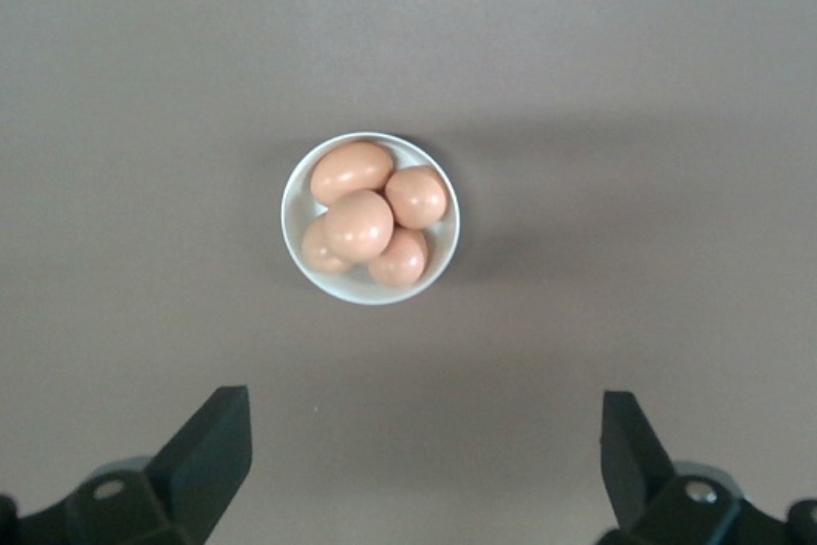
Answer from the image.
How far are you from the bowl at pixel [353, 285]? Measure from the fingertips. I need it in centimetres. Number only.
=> 25.9
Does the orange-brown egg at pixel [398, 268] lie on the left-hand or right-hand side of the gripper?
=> left
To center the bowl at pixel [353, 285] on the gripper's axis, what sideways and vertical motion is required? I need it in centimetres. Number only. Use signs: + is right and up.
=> (-6.9, -3.7)
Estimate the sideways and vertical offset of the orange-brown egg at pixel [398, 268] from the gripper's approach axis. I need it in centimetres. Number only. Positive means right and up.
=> (-3.6, -2.2)
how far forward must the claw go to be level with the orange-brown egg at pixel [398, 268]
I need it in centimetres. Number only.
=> 23.4
